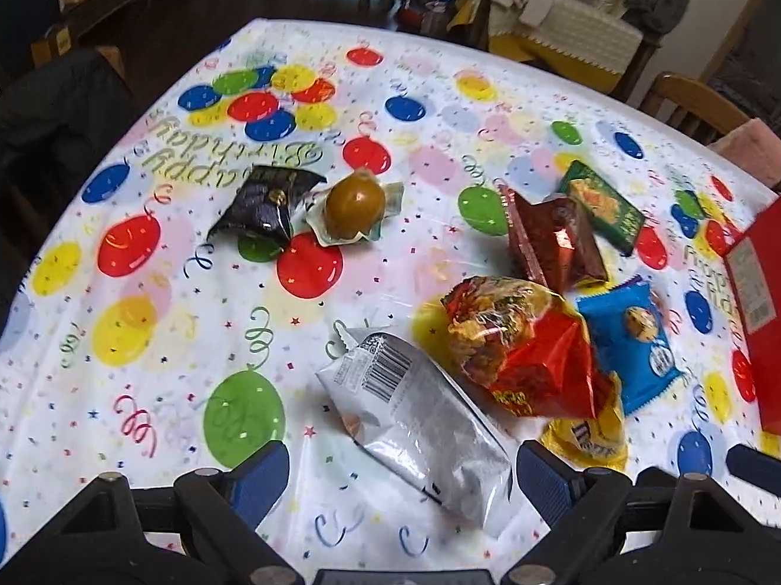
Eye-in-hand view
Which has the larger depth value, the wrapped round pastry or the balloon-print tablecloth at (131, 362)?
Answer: The wrapped round pastry.
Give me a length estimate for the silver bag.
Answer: Approximately 10.0 cm.
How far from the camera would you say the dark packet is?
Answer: Approximately 25.1 cm.
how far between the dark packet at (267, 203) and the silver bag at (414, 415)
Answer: Approximately 15.3 cm.
